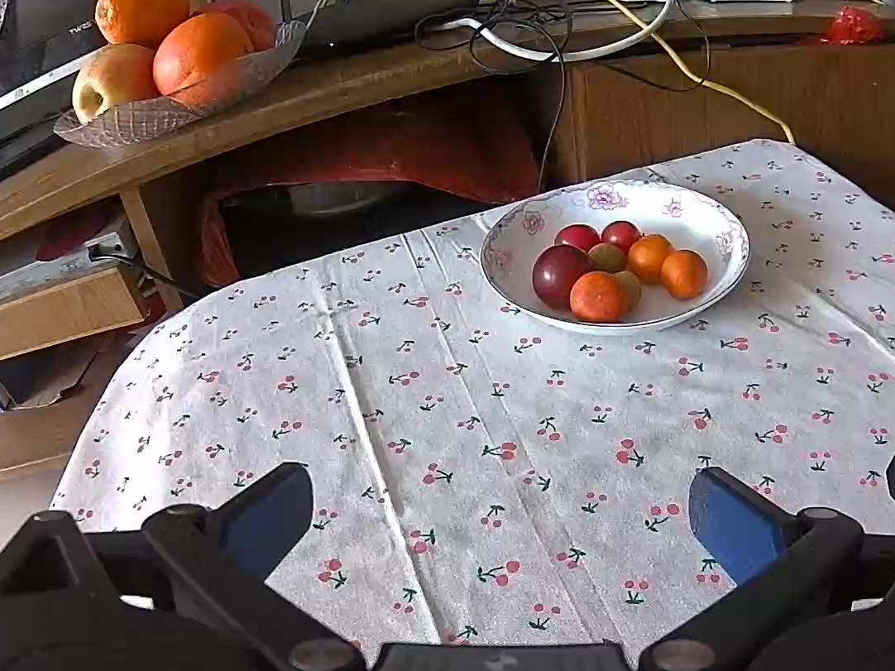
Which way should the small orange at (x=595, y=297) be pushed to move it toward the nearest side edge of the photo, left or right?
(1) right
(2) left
1
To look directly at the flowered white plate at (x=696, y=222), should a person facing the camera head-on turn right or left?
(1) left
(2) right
1
